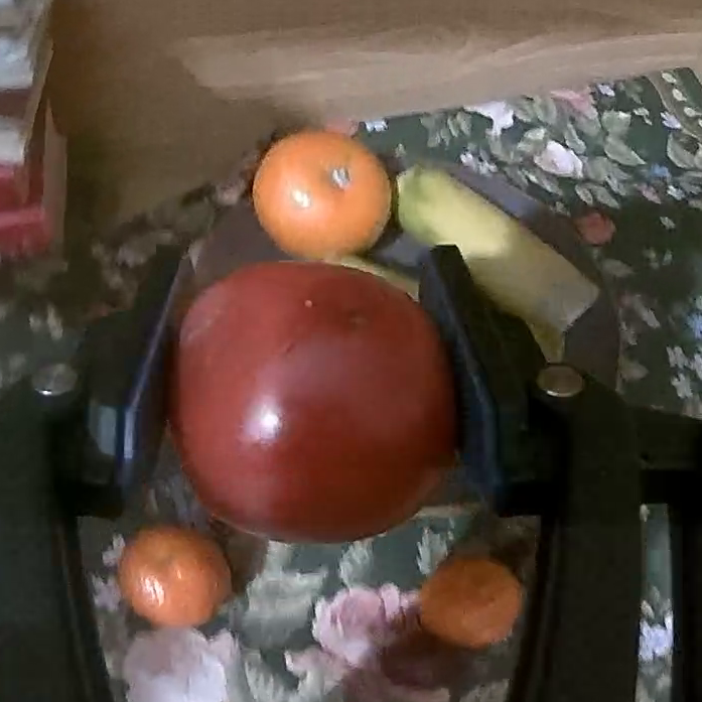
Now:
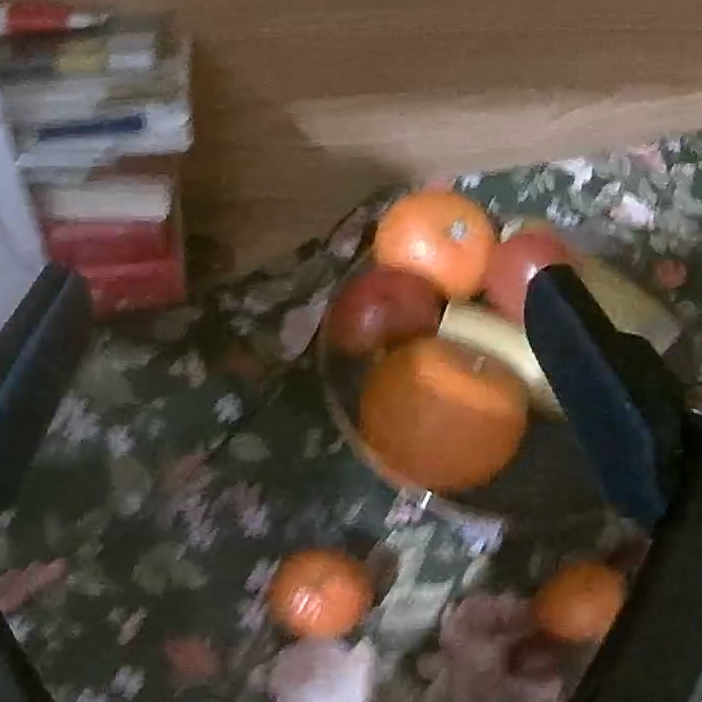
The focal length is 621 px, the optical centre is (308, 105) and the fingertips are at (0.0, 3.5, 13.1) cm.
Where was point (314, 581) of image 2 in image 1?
[159, 562]
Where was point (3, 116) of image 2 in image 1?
out of view
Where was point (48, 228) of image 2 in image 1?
out of view
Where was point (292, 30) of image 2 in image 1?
out of view
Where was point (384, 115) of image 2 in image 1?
[280, 54]
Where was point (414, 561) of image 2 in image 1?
[283, 546]
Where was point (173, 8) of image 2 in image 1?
out of view
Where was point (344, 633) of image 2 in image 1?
[200, 621]
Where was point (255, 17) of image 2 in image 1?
out of view
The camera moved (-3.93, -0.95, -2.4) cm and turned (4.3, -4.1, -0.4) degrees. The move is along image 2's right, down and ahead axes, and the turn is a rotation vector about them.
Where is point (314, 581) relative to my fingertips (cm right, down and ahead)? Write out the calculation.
Match in image 1: (159, 562)
Lens distortion: too large to triangulate
Depth by eye ≈ 16.8 cm
Right of the camera ≈ 0.2 cm
Down from the camera ≈ 16.5 cm
Offset = (right, down, depth) − fingertips = (0.2, 16.5, 16.8) − (0.0, 3.5, 13.1) = (0.2, 13.0, 3.7) cm
Between the fingers? no
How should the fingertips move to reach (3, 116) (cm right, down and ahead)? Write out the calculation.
Match in image 1: out of view, so can't triangulate
Depth by eye ≈ 21.8 cm
Right of the camera ≈ -11.7 cm
Down from the camera ≈ 0.4 cm
Offset = (right, down, depth) − fingertips = (-11.7, 0.4, 21.8) − (0.0, 3.5, 13.1) = (-11.7, -3.1, 8.7) cm
Between the fingers? no
